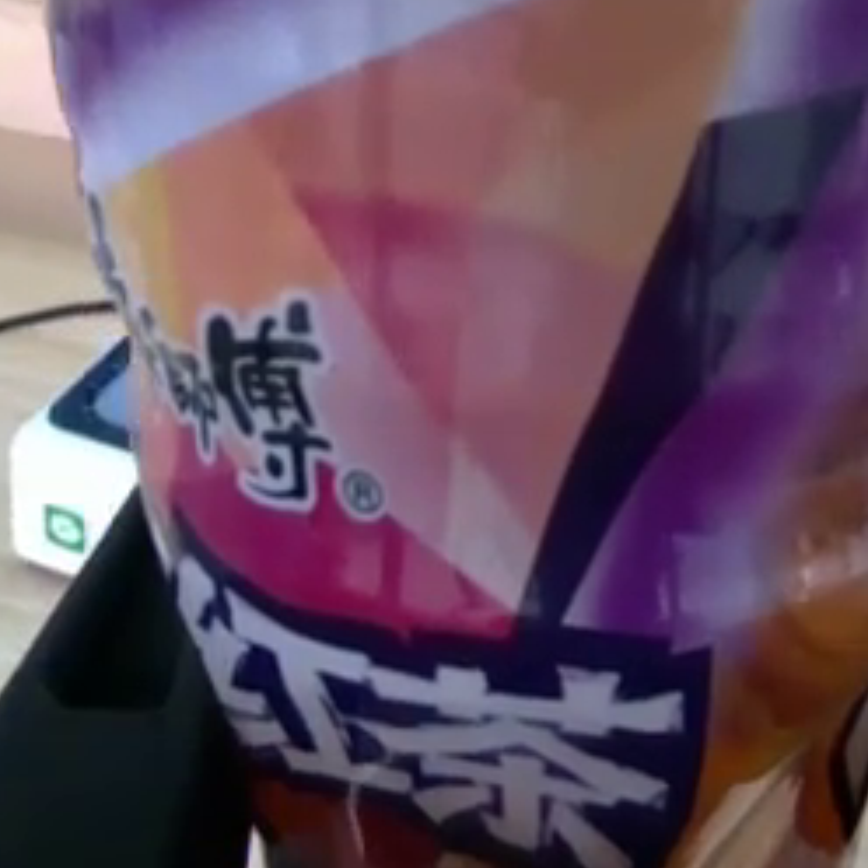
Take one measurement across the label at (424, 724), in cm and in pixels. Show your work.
Actual size: about 3.4 cm
Opposite edges: (206, 671), (696, 792)
Apparent size = sqrt((696 - 206)^2 + (792 - 671)^2) = 505 px
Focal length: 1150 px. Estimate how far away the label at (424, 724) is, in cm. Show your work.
Distance = focal length * actual size / apparent size = 1150 * 3.4 / 505 = 7.7 cm
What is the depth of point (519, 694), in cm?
6.9
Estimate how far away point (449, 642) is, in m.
0.068
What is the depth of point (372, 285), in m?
0.058
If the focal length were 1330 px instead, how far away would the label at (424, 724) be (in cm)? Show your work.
Distance = focal length * actual size / apparent size = 1330 * 3.4 / 505 = 9.0 cm
